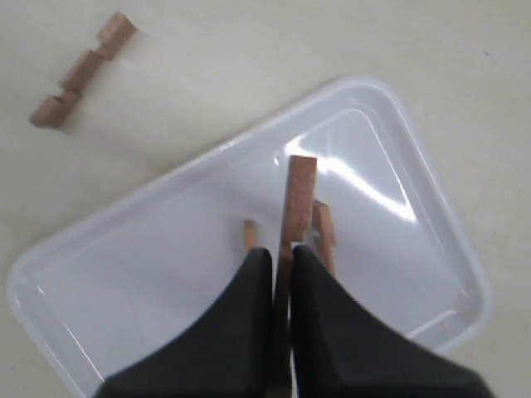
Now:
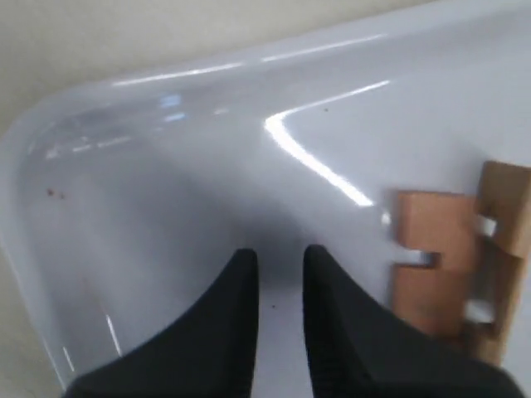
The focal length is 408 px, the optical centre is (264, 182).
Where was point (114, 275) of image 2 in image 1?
[72, 328]
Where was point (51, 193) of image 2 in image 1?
[32, 297]
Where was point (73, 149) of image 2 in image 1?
[36, 275]
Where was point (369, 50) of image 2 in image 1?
[162, 189]
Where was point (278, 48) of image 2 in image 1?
[118, 201]
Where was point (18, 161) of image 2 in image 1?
[14, 286]
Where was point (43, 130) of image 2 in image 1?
[21, 270]
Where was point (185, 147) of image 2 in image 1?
[87, 259]
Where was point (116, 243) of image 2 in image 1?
[69, 312]
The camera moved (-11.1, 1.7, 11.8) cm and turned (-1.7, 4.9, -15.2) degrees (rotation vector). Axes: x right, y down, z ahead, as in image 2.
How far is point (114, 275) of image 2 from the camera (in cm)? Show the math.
Match in image 1: (72, 328)
Lens distortion: small
Corrected for the turn = (72, 328) rotated by (1.7, -4.9, 15.2) degrees = (-2, 259)
Disparity in x = -2 - 114 = -116 px
Pixels from centre = -2 - 264 = -266 px
Depth = (focal length · move right - pixels from centre · move ahead) / disparity = (408 · (-11.1) - (-266) · 11.8) / (-116) = (-4528.8 - (-3138.8)) / (-116) = -1390 / (-116) = 12.0 cm
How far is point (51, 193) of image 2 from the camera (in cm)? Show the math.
Match in image 1: (32, 297)
Lens distortion: small
Corrected for the turn = (32, 297) rotated by (1.7, -4.9, 15.2) degrees = (-37, 218)
Disparity in x = -37 - 51 = -88 px
Pixels from centre = -37 - 264 = -301 px
Depth = (focal length · move right - pixels from centre · move ahead) / disparity = (408 · (-11.1) - (-301) · 11.8) / (-88) = (-4528.8 - (-3551.8)) / (-88) = -977 / (-88) = 11.1 cm
